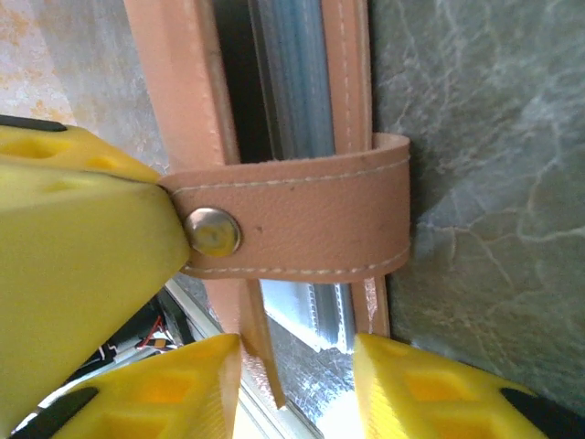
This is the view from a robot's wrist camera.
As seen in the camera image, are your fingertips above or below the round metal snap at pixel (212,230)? below
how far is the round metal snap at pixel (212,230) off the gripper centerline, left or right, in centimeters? left 1.5
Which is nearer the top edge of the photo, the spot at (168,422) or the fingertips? the fingertips
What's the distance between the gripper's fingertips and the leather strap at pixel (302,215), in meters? 0.050
